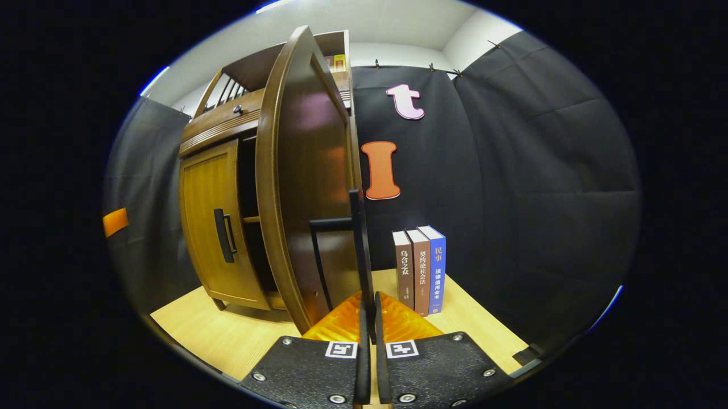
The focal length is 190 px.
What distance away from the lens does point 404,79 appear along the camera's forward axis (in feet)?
1.445

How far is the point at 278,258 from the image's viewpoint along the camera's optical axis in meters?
0.082

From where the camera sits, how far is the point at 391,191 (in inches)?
17.30

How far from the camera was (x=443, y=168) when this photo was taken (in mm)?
457

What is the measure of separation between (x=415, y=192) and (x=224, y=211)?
1.344 feet

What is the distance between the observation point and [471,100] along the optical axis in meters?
0.473

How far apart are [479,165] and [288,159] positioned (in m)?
0.580

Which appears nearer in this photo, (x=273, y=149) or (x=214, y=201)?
(x=273, y=149)

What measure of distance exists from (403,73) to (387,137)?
0.320m

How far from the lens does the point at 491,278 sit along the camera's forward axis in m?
0.512

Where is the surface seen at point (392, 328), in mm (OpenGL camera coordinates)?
(15, -72, -77)

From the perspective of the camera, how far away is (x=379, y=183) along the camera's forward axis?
435mm

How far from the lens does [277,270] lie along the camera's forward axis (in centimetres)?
8.3

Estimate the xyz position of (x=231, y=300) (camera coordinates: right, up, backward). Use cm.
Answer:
(-20.4, -15.8, -18.6)

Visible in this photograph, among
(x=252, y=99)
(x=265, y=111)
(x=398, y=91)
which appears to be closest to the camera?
(x=265, y=111)

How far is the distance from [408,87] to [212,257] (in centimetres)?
67.2

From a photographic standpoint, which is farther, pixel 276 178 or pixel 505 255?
pixel 505 255
